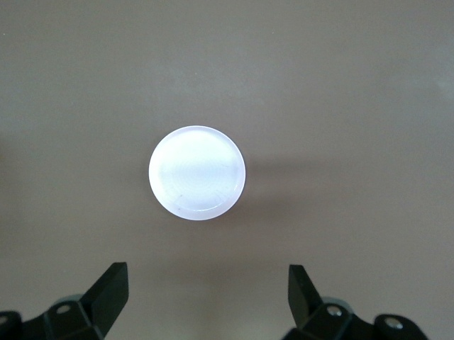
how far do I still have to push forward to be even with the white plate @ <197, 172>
37.9 cm from the fingertips.
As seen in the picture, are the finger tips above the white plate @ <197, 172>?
No.
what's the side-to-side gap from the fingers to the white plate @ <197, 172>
Close to 4.7 cm to the left.
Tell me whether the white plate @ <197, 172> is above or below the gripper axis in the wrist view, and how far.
Move 1.3 cm up.
